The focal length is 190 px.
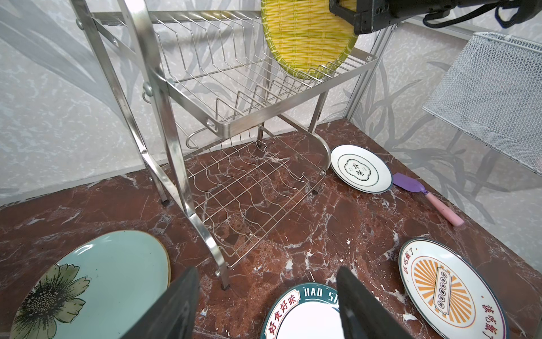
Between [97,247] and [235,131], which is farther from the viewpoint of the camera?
[97,247]

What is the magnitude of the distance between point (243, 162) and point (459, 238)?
62.0cm

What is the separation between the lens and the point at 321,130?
75.7 cm

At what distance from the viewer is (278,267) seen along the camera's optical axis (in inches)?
15.49

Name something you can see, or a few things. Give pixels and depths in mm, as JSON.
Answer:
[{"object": "celadon flower plate", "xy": [96, 283], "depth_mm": 322}]

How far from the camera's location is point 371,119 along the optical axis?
31.84 inches

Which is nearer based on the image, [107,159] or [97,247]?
[97,247]

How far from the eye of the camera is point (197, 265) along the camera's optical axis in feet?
1.22

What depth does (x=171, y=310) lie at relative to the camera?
0.07m

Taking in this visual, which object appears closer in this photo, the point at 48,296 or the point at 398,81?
the point at 48,296

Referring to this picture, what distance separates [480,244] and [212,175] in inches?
28.88

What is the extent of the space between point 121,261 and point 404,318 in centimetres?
53.9

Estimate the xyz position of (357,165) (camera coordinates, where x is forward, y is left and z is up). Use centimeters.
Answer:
(63.7, -28.6, 1.2)

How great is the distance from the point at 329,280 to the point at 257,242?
165 millimetres

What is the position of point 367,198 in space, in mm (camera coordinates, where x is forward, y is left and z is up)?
(554, -278, -79)

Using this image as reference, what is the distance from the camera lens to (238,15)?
0.35 m

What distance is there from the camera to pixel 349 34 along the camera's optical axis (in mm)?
288

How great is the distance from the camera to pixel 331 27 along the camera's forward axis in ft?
1.00
